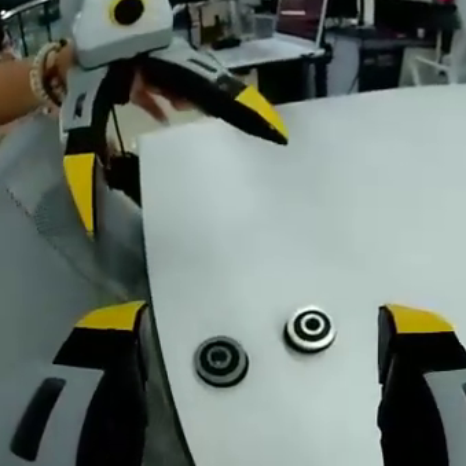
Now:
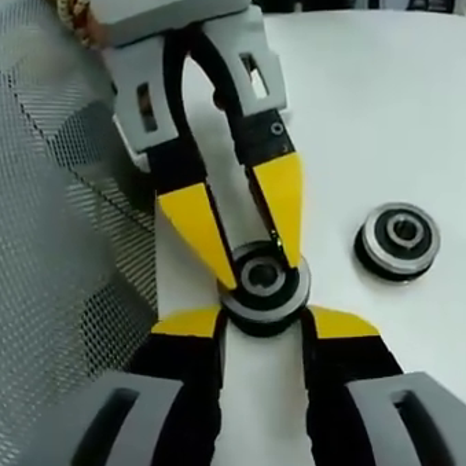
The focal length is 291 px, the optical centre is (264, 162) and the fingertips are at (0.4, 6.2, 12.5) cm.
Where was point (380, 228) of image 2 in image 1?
[297, 324]
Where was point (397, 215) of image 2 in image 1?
[308, 315]
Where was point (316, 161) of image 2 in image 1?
[254, 253]
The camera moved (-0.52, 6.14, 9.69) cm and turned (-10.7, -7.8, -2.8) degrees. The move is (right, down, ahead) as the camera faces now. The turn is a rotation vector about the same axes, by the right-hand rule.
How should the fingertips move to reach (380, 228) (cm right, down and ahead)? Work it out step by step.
In image 1: (297, 324)
Lens distortion: large, but it mostly cancels out here
With the camera's turn undone = (297, 324) rotated by (10.7, 7.8, 2.8) degrees = (327, 264)
Shift in x = 327 - 380 = -53 px
Pixels from centre = 327 - 264 = 63 px
Depth = (focal length × move right - pixels from centre × move ahead) / shift = (291 × (-0.52) - 63 × 9.69) / (-53) = (-151.32 - 610.47) / (-53) = -761.79 / (-53) = 14.4 cm
Right of the camera ≈ 6.1 cm
Down from the camera ≈ 3.5 cm
From the fingertips = (right, down, depth) - fingertips = (6.1, 3.5, 14.4) - (0.4, 6.2, 12.5) = (5.7, -2.7, 1.9) cm
Between the fingers? no
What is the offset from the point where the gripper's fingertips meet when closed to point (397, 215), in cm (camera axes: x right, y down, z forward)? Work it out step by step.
In image 1: (308, 315)
Lens distortion: too large to triangulate
Depth ≈ 13.6 cm
Right of the camera ≈ 6.8 cm
Down from the camera ≈ 2.7 cm
From the fingertips = (right, down, depth) - fingertips = (6.8, 2.7, 13.6) - (0.4, 6.2, 12.5) = (6.4, -3.5, 1.1) cm
Between the fingers? no
